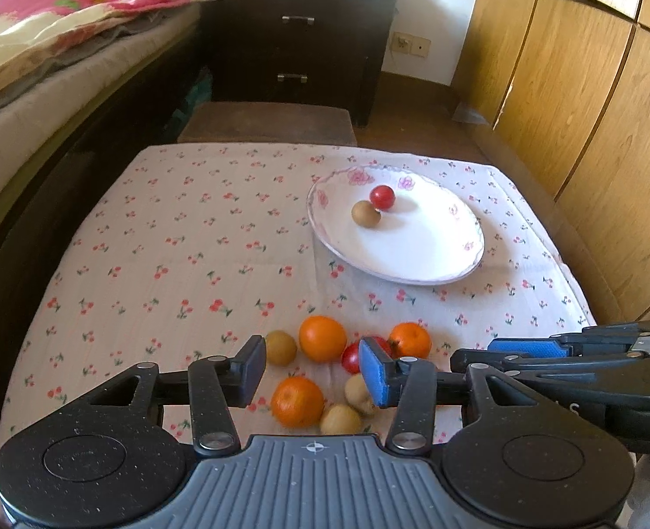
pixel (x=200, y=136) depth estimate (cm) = 45
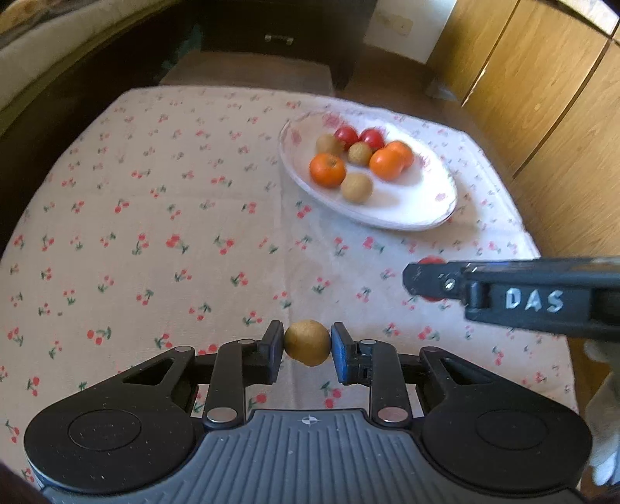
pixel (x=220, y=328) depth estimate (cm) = 18
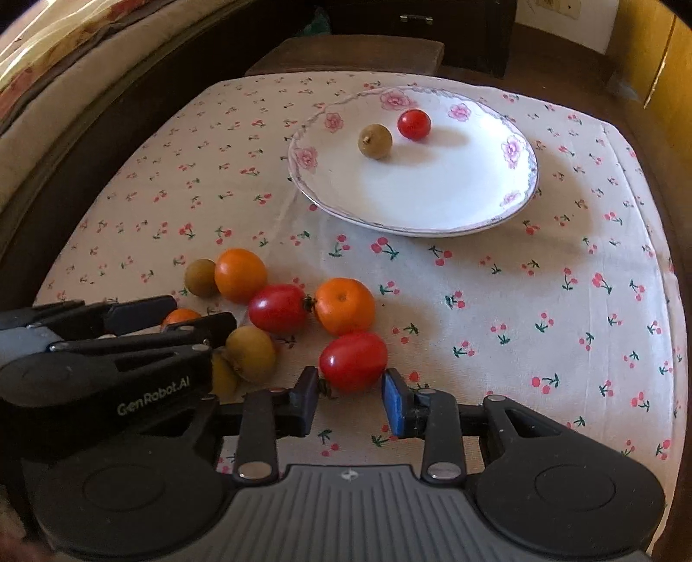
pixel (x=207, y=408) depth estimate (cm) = 8
